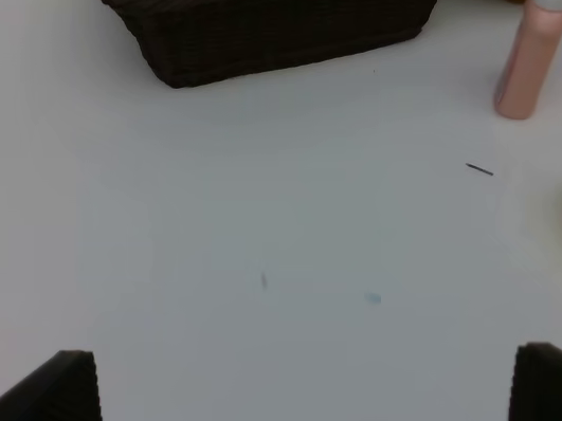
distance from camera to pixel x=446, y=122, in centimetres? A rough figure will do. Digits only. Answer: 52
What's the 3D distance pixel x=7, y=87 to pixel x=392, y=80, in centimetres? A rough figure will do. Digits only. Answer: 32
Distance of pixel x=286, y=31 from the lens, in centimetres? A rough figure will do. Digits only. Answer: 51
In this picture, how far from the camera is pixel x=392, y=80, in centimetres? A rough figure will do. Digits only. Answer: 54
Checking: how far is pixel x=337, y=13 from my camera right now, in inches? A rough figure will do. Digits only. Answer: 20
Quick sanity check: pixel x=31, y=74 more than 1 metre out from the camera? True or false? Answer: False
